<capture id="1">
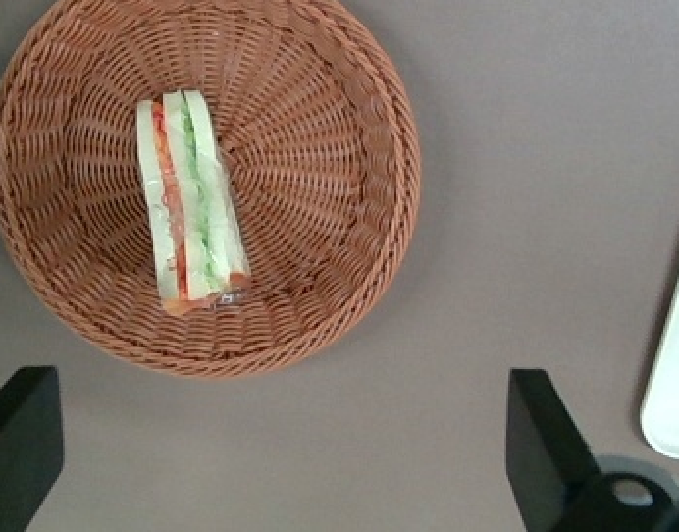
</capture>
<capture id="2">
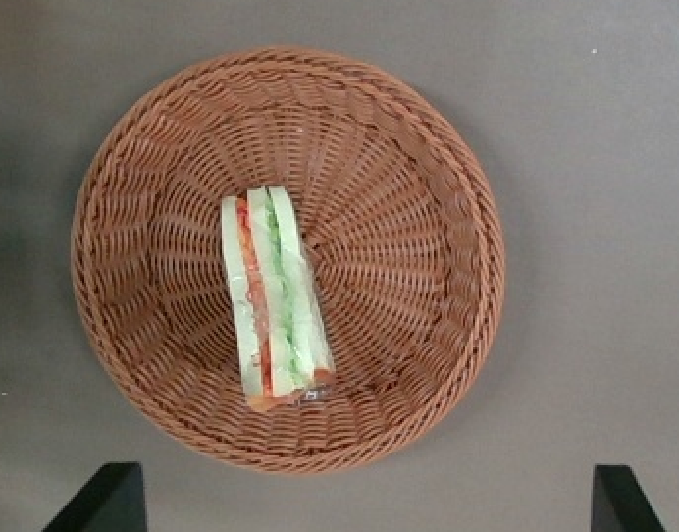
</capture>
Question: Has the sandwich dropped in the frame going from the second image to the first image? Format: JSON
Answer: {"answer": "no"}

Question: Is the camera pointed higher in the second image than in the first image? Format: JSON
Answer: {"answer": "yes"}

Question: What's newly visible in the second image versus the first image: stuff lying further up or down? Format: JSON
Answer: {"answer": "up"}

